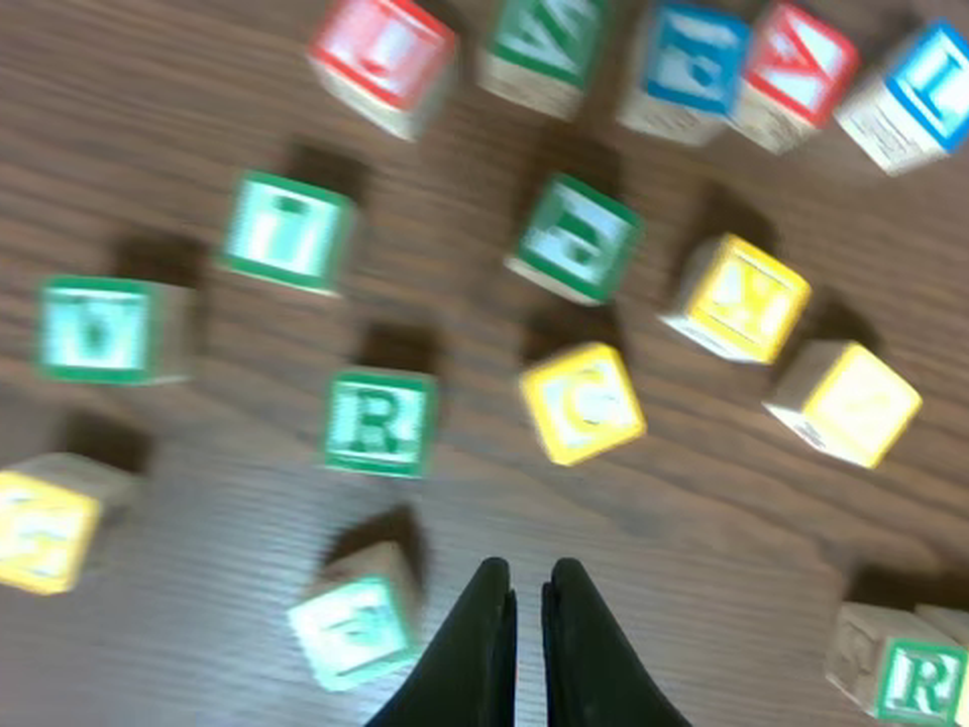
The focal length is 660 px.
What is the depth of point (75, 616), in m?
0.219
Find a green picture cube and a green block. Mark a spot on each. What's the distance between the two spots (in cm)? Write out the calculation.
Green picture cube: at (574, 251), depth ~ 20.0 cm
Green block: at (378, 441), depth ~ 19.6 cm
Offset across the image ~ 8.2 cm
Depth offset = 20.0 - 19.6 = 0.4 cm
Total distance = sqrt(offset across the image**2 + depth offset**2) = sqrt(8.2**2 + 0.4**2) = 8.2 cm
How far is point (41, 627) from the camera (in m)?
0.218
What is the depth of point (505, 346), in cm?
22.9
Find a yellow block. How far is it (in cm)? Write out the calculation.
Position in the image: (580, 394)
Edges: (563, 355), (601, 450)
Size in the image = sqrt((601 - 563)**2 + (450 - 355)**2) = 102 px
True size ~ 3.2 cm
Depth = focal length * true size / size in the image = 660 * 3.2 / 102 = 20.7 cm
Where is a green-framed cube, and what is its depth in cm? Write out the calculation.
Position in the image: (112, 330)
Edges: (112, 382), (117, 279)
Size in the image = sqrt((117 - 112)**2 + (382 - 279)**2) = 103 px
True size ~ 3.0 cm
Depth = focal length * true size / size in the image = 660 * 3.0 / 103 = 19.2 cm
